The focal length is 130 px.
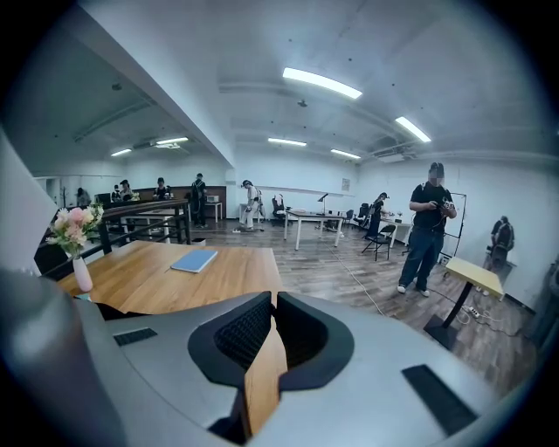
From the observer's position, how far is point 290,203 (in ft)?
16.721

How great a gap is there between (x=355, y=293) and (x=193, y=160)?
231.41 inches

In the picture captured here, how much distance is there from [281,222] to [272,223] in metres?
0.379

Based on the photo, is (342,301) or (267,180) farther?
(267,180)

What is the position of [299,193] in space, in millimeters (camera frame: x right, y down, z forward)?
(906, -1352, 5042)

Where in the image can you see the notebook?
(194,259)

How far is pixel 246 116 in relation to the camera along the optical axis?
9.747 feet

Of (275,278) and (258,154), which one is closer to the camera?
(275,278)

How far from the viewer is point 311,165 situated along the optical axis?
482.9 centimetres

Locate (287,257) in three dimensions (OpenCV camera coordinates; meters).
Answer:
(0.206, 0.538, 2.287)

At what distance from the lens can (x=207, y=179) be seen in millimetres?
4398

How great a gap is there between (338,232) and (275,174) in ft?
10.456

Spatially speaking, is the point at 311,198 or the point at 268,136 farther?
the point at 311,198

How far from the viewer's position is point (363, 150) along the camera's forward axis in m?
4.148

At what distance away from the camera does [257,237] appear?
3233mm

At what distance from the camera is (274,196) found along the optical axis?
4.727m

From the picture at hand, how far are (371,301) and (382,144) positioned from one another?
506.2cm

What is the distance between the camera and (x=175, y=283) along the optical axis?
38.8 cm
